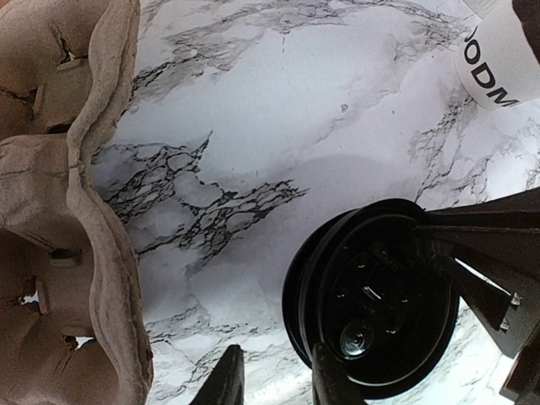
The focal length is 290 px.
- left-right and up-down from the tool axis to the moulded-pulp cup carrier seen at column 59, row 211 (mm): left: 83 / up: 50
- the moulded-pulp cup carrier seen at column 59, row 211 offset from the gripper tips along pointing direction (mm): 16
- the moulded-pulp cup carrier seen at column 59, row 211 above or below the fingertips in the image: above
